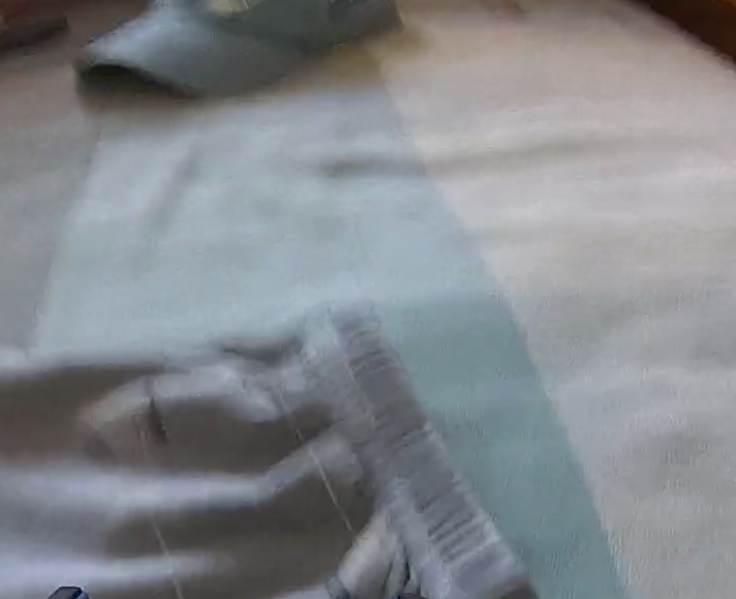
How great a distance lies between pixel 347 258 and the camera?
1.008 feet

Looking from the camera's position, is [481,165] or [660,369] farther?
[481,165]

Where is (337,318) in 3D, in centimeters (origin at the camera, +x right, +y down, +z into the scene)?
(-0.9, 0.5, 22.6)

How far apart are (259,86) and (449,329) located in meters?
0.284

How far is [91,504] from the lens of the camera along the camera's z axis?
0.191 meters

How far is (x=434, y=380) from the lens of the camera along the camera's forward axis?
0.243 metres

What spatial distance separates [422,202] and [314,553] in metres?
0.206

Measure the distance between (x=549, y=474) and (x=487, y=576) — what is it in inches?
2.73

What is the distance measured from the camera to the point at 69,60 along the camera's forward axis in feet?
1.843

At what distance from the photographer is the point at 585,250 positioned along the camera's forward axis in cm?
30.9

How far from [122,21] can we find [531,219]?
19.24 inches

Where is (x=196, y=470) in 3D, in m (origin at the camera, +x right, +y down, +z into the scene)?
(-0.045, 0.045, 0.196)

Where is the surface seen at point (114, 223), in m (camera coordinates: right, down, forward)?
(-0.114, -0.036, 0.336)

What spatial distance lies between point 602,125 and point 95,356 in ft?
1.059

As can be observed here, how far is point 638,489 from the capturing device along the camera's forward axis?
203mm

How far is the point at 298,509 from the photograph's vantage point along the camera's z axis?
0.179 m

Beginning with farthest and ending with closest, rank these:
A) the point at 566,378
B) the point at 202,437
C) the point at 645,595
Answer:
the point at 566,378 > the point at 202,437 > the point at 645,595

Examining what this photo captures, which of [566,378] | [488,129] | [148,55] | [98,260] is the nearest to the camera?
[566,378]

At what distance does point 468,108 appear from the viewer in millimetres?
448

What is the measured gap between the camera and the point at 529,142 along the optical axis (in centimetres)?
40.5

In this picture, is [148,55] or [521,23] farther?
[521,23]

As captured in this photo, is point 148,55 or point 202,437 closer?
point 202,437

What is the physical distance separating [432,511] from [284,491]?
38 mm
